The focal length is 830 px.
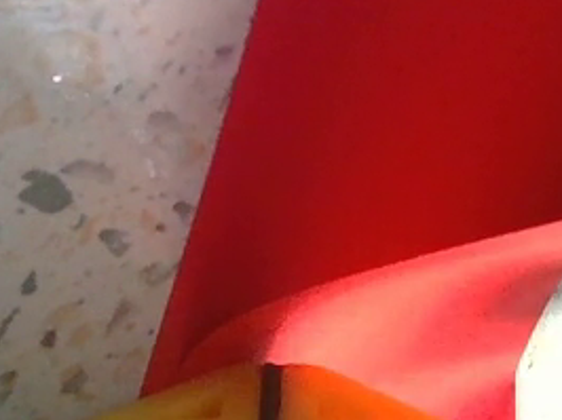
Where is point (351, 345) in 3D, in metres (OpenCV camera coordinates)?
(0.009, 0.017, 0.109)

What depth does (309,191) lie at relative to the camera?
74 millimetres

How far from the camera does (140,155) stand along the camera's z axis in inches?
2.55

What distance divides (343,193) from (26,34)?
0.033 meters

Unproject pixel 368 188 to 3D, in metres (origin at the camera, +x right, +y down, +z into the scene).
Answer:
(0.008, -0.002, 0.075)

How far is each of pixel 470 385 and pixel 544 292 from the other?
21mm

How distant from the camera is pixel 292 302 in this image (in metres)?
0.083

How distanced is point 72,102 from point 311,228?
27mm

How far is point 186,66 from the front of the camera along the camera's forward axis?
0.063 m

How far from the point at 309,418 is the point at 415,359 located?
5.2cm

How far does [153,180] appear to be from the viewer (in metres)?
0.067

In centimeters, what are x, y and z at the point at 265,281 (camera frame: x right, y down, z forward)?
(-0.2, 0.7, 7.8)

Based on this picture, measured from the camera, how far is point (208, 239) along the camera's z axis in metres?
0.076

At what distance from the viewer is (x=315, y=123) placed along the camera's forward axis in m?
0.072

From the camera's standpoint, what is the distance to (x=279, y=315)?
0.281ft

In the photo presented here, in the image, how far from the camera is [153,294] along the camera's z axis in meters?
0.076

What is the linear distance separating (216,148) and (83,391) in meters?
0.025
